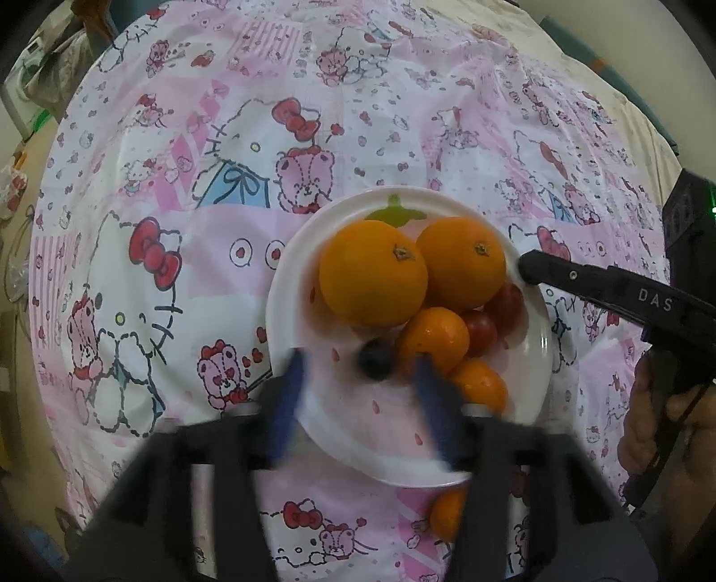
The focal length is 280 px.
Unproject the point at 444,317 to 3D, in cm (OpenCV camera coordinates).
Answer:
(4.5, 1.6, 14.2)

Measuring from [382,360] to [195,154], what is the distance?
19.6 cm

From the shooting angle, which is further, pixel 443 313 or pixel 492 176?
pixel 492 176

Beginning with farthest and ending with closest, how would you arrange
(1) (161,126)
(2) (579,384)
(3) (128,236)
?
1. (2) (579,384)
2. (1) (161,126)
3. (3) (128,236)

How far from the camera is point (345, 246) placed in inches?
5.37

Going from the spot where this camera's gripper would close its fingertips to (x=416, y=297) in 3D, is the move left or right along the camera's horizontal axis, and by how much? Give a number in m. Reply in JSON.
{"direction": "right", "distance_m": 0.030}

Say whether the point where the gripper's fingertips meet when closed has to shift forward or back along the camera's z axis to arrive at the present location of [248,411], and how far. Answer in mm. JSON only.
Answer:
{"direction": "back", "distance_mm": 45}

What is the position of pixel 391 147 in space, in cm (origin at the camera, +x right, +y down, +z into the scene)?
(2.7, -11.7, 20.8)

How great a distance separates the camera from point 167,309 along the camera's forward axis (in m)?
0.130

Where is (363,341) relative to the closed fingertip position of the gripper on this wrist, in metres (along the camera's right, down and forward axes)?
(0.003, -0.002, 0.035)

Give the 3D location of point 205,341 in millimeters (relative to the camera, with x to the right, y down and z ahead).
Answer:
(-85, 30, 133)

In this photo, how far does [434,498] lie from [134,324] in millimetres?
216

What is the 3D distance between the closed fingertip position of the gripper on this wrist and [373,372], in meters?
0.022

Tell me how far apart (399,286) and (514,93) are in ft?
1.313

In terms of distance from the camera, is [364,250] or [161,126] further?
[161,126]

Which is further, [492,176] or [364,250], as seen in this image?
[492,176]

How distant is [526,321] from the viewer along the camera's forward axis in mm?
184

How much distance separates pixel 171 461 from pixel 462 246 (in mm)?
167

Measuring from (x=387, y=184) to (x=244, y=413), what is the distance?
0.179 meters

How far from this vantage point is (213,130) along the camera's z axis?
0.581 feet

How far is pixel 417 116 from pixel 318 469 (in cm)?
29.8

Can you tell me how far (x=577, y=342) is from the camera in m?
0.198

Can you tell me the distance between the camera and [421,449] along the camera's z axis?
138mm

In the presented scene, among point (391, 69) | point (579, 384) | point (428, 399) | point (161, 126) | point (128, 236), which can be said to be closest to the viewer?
point (428, 399)

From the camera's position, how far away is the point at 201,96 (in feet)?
0.599

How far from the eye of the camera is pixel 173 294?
13.4cm

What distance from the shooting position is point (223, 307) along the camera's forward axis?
0.463ft
